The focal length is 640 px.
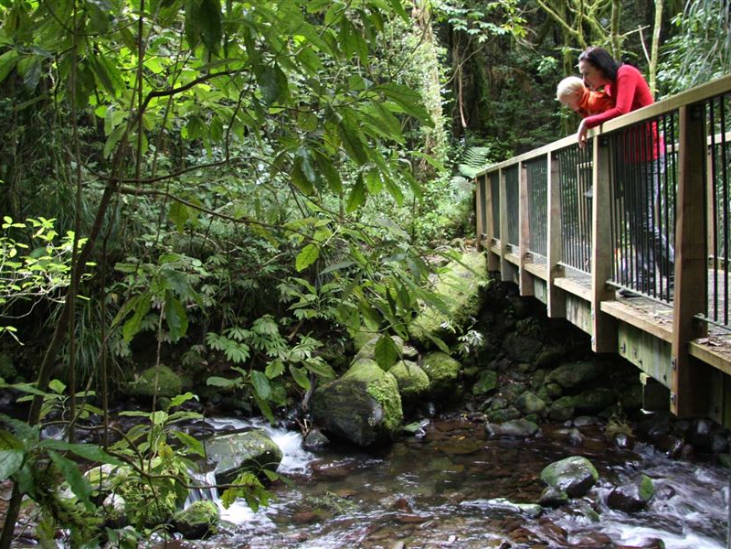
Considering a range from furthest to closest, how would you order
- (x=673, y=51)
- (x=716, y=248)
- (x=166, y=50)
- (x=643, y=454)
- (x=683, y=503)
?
1. (x=673, y=51)
2. (x=643, y=454)
3. (x=683, y=503)
4. (x=716, y=248)
5. (x=166, y=50)

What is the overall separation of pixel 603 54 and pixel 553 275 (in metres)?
2.11

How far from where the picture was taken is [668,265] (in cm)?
358

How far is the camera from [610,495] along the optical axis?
589 centimetres

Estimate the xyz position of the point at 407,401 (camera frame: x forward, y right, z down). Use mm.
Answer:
(8359, 544, 1654)

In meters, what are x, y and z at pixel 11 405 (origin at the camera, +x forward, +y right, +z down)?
(8.28, -4.59, 1.70)

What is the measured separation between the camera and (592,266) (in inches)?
181

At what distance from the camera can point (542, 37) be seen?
1798cm

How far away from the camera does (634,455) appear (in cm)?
700

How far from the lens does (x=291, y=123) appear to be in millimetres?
2033

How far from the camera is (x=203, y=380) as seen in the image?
9.01 metres

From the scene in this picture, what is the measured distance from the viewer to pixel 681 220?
10.2 feet

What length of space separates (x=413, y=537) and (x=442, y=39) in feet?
51.4

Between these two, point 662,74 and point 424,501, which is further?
point 662,74

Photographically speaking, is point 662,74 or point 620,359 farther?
point 662,74

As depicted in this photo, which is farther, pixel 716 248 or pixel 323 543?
pixel 323 543

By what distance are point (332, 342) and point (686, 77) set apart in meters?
5.95

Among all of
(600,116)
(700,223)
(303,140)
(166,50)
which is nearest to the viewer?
(303,140)

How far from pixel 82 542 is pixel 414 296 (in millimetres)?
1013

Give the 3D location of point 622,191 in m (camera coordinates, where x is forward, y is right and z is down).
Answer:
(4.22, 1.70, -0.55)

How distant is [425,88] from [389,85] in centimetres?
1088

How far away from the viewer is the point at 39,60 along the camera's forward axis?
5.23ft

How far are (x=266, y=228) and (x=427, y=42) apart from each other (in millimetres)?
11426
